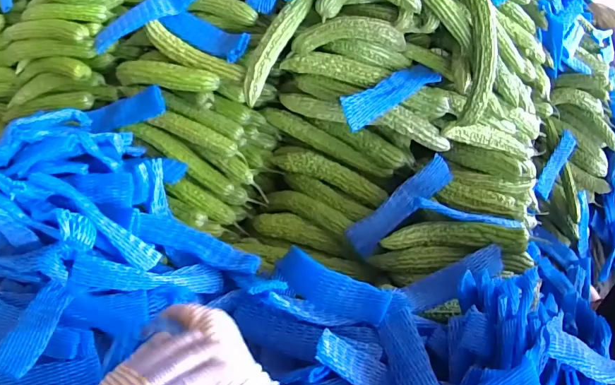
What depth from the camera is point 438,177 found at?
83.2 centimetres

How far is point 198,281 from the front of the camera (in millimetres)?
645

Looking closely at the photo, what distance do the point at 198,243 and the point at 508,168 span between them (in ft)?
2.031

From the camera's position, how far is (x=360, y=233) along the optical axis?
2.668 feet

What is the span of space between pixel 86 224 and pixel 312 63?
49.2cm

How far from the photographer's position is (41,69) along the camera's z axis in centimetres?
82.7

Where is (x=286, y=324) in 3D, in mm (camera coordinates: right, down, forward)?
(-21, 196, 634)

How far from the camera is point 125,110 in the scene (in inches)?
31.96

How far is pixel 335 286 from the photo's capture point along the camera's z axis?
0.648 m

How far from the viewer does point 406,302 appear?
660 mm

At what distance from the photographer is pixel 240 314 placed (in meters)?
0.653

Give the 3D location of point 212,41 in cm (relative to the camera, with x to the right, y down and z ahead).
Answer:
(-17.3, -28.8, 77.8)

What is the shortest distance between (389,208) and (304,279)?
234 mm

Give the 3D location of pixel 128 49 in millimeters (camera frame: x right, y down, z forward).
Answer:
(-372, -307, 831)

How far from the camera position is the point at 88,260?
565 millimetres

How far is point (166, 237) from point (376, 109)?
42.9 centimetres
